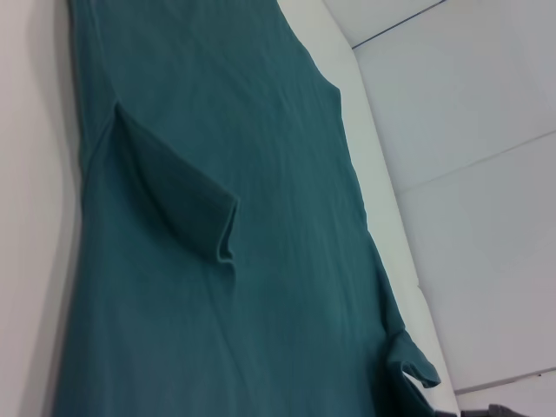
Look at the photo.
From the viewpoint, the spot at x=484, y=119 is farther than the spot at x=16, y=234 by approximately 76.1 centimetres.
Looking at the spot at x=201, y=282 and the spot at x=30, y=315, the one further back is the spot at x=201, y=282.
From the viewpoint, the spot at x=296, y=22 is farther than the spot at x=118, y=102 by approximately 53.6 centimetres.
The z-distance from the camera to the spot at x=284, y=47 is 68.9 centimetres.
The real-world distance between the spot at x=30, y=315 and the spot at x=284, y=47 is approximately 54.9 centimetres.
